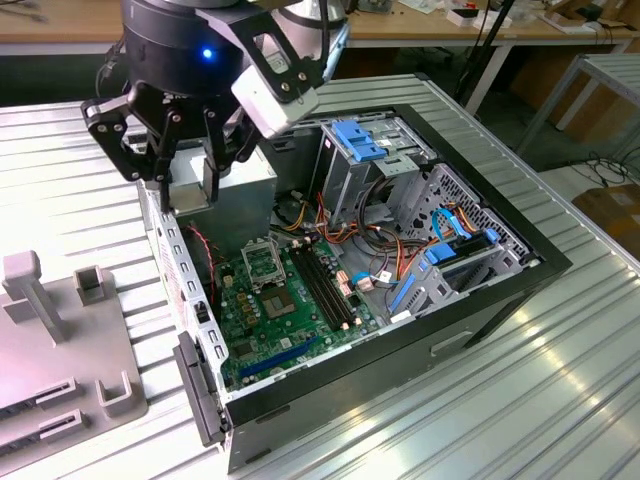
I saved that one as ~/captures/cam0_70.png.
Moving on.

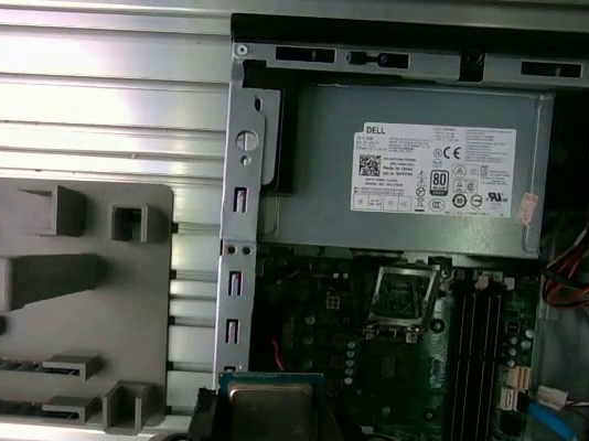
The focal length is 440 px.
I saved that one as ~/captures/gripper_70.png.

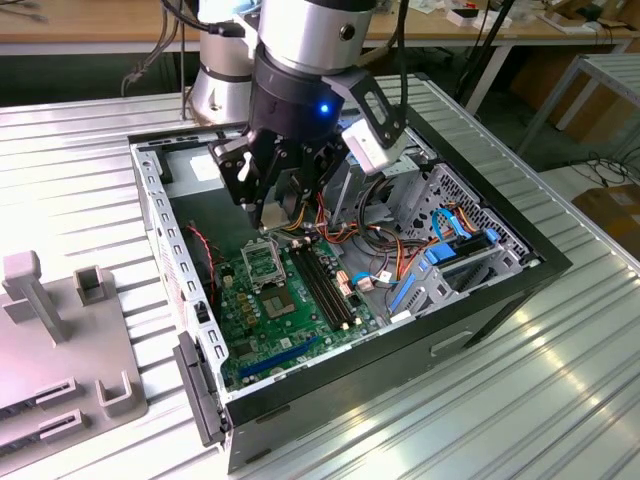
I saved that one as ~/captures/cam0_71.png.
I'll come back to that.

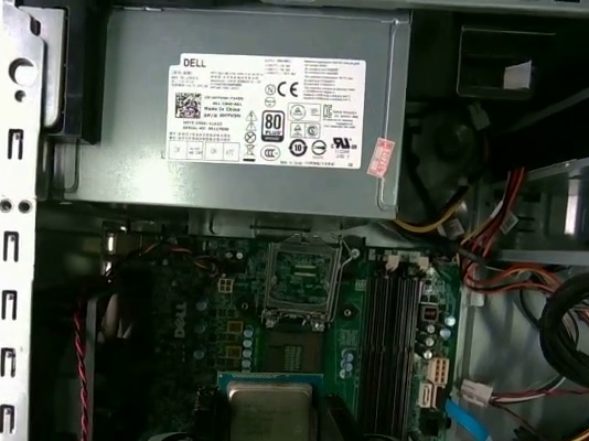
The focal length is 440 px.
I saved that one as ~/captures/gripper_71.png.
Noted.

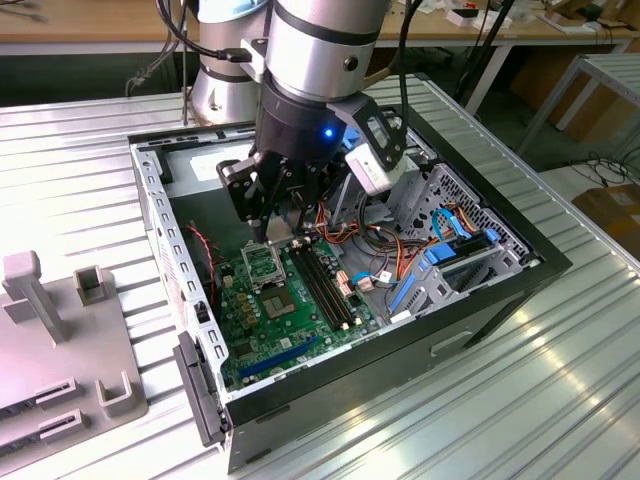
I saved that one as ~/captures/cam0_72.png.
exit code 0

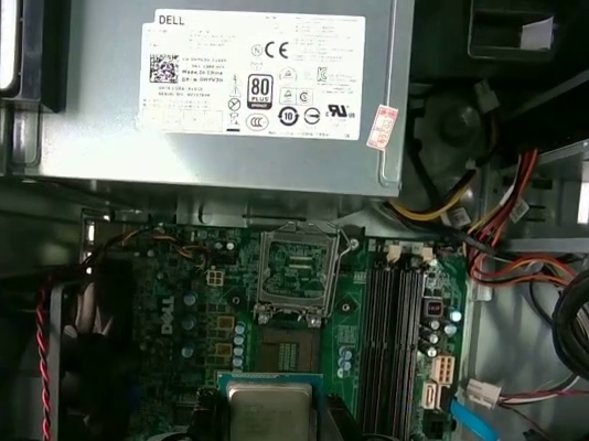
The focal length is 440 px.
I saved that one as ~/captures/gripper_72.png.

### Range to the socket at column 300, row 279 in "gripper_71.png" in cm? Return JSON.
{"result_cm": 31.7}

